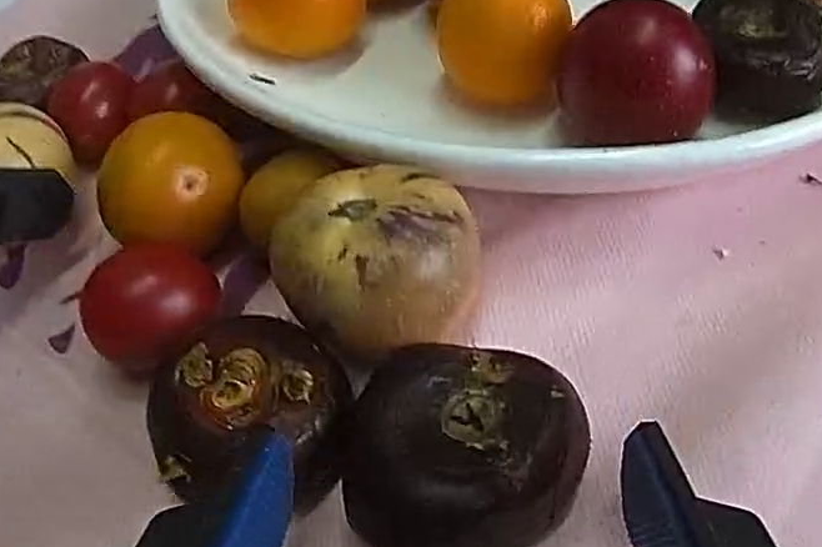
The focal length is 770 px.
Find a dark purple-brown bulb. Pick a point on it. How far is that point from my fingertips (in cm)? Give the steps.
Where the fingertips would meet: at (466, 459), depth ≈ 12.9 cm
Dark purple-brown bulb: at (467, 457), depth ≈ 12.7 cm
Forward = object depth - fingertip depth = 12.7 - 12.9 = -0.2 cm
Right of the fingertips ≈ 0.0 cm
Down from the fingertips ≈ -0.1 cm
Total distance = √(forward² + right² + down²) = √((-0.2)² + 0.0² + (-0.1)²) = 0.2 cm
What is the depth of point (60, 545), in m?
0.137
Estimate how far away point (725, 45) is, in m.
0.186
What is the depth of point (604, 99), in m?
0.172
